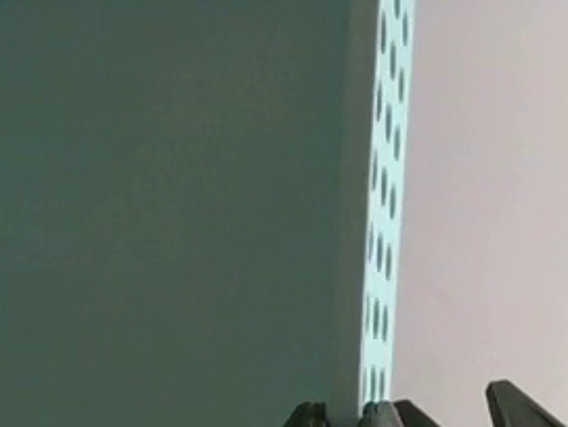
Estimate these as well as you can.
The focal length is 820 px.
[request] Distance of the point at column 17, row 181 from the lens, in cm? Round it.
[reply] 24 cm
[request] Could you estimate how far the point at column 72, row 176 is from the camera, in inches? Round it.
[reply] 9 in
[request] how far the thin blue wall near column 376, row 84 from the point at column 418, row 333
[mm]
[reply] 551 mm
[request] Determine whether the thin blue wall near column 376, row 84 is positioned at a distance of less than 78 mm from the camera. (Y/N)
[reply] N
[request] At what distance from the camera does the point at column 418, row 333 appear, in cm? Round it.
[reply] 67 cm
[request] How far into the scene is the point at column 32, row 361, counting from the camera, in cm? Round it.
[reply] 23 cm
